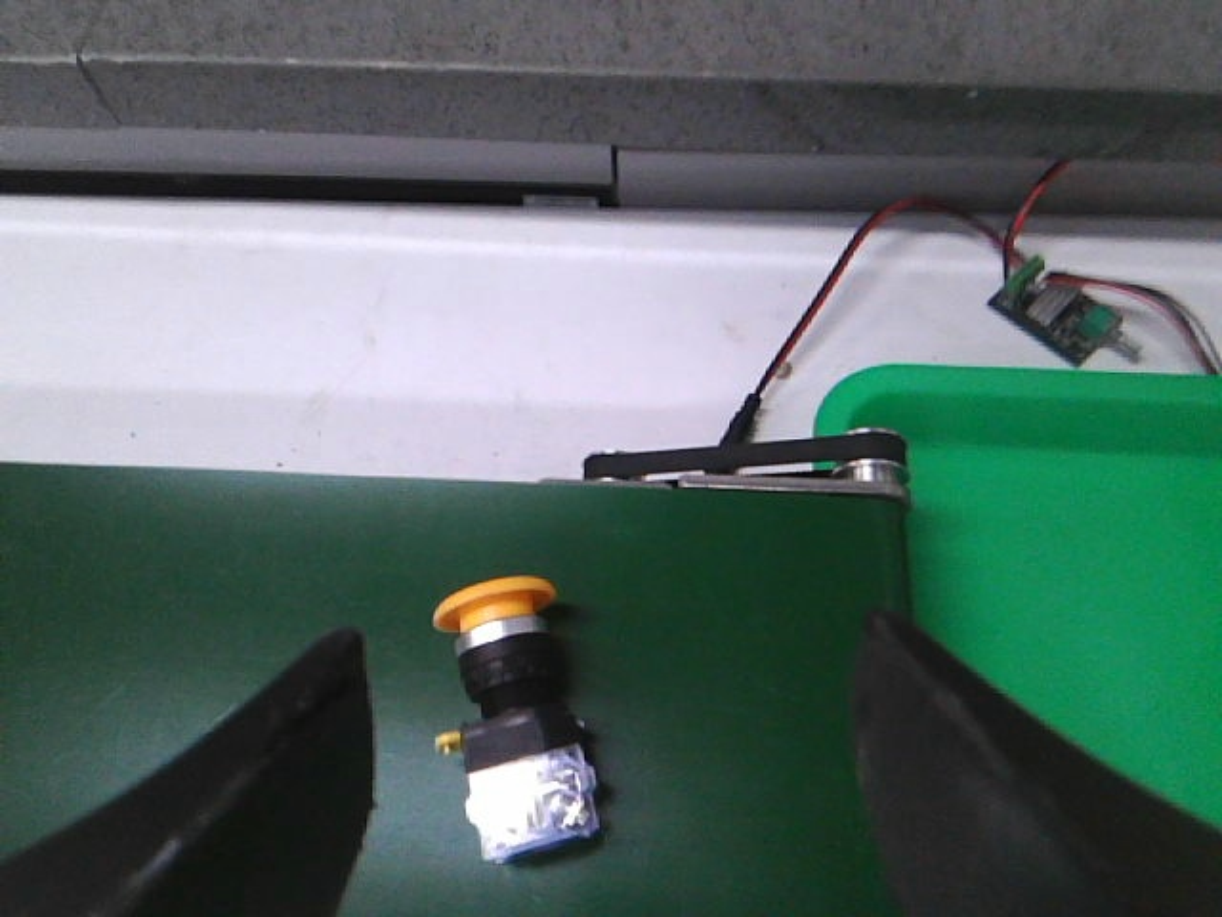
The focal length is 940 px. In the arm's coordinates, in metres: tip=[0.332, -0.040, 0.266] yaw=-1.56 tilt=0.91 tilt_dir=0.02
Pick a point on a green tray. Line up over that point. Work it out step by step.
Green tray: pixel (1070, 574)
Spot straight below the gripper: (645, 880)
Offset right in the picture ~ 0.171 m
Offset up in the picture ~ 0.114 m
Picture right, in the arm's axes = (cos(yaw), sin(yaw)) = (cos(-1.56), sin(-1.56)) = (0.011, -1.000)
Picture up, in the arm's axes = (-sin(yaw), cos(yaw)) = (1.000, 0.011)
Move = offset right * picture right + offset up * picture up = 0.171 * (0.011, -1.000) + 0.114 * (1.000, 0.011) = (0.116, -0.170) m
Target = tip + move = (0.332, -0.040) + (0.116, -0.170) = (0.448, -0.210) m
Distance to move = sqrt(0.116**2 + (-0.170)**2) = 0.206 m
Already lined up (within 0.02 m)? 0.206 >= 0.02, so no
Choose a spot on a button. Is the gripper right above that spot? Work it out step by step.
Button: pixel (508, 715)
Spot straight below the gripper: (645, 880)
Offset right in the picture ~ -0.039 m
Offset up in the picture ~ 0.041 m
Picture right, in the arm's axes = (cos(yaw), sin(yaw)) = (cos(-1.56), sin(-1.56)) = (0.011, -1.000)
Picture up, in the arm's axes = (-sin(yaw), cos(yaw)) = (1.000, 0.011)
Move = offset right * picture right + offset up * picture up = -0.039 * (0.011, -1.000) + 0.041 * (1.000, 0.011) = (0.041, 0.039) m
Target = tip + move = (0.332, -0.040) + (0.041, 0.039) = (0.373, -0.001) m
Distance to move = sqrt(0.041**2 + 0.039**2) = 0.057 m
Lined up (within 0.02 m)? 0.057 >= 0.02, so no
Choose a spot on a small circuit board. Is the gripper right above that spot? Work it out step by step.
Small circuit board: pixel (1045, 310)
Spot straight below the gripper: (645, 880)
Offset right in the picture ~ 0.188 m
Offset up in the picture ~ 0.235 m
Picture right, in the arm's axes = (cos(yaw), sin(yaw)) = (cos(-1.56), sin(-1.56)) = (0.011, -1.000)
Picture up, in the arm's axes = (-sin(yaw), cos(yaw)) = (1.000, 0.011)
Move = offset right * picture right + offset up * picture up = 0.188 * (0.011, -1.000) + 0.235 * (1.000, 0.011) = (0.237, -0.185) m
Target = tip + move = (0.332, -0.040) + (0.237, -0.185) = (0.569, -0.225) m
Distance to move = sqrt(0.237**2 + (-0.185)**2) = 0.301 m
Lined up (within 0.02 m)? 0.301 >= 0.02, so no
